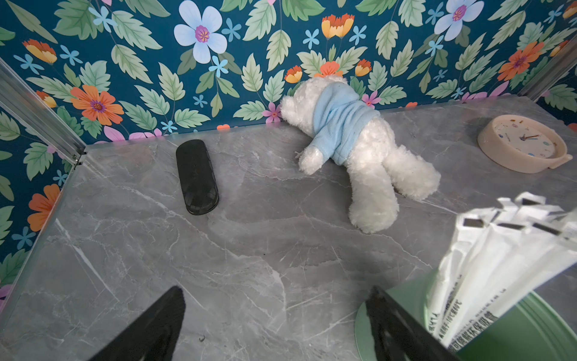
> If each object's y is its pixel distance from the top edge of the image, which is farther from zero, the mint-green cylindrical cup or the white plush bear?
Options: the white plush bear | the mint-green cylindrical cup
the mint-green cylindrical cup
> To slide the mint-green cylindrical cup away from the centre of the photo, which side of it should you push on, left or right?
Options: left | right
left
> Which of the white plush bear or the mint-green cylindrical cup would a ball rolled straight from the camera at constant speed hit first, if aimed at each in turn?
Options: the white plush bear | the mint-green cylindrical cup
the mint-green cylindrical cup
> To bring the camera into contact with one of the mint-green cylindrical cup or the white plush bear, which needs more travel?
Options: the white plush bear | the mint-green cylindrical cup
the white plush bear
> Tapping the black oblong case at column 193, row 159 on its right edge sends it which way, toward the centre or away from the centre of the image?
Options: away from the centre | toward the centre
away from the centre
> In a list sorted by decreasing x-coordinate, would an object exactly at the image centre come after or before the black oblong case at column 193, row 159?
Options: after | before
before
